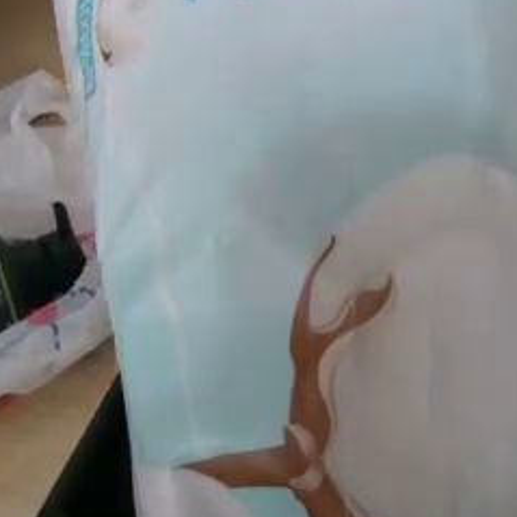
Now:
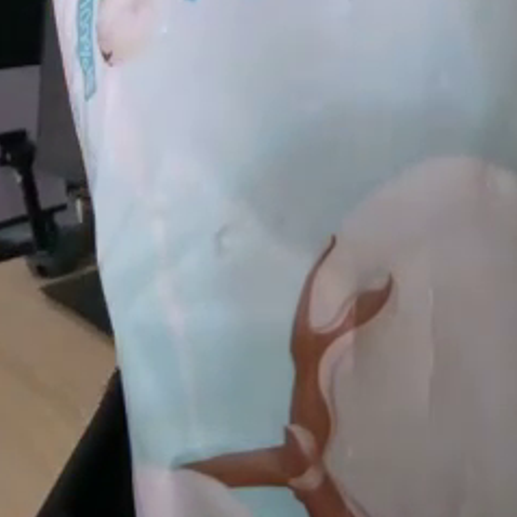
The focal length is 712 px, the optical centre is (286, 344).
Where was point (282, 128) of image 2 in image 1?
moved
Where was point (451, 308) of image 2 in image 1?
moved
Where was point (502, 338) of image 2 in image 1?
moved
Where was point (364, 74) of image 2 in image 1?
moved
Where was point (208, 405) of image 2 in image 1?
moved
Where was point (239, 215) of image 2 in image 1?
moved
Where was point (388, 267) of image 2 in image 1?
moved
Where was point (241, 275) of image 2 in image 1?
moved
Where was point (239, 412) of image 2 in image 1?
moved
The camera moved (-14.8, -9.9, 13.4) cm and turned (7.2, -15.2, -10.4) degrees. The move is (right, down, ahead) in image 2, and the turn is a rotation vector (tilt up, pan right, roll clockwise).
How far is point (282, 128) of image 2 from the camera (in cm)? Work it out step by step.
Match in image 1: it moved, so can't triangulate
Depth ≈ 6.9 cm
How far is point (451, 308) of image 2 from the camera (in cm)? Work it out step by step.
Match in image 1: it moved, so can't triangulate
Depth ≈ 6.9 cm
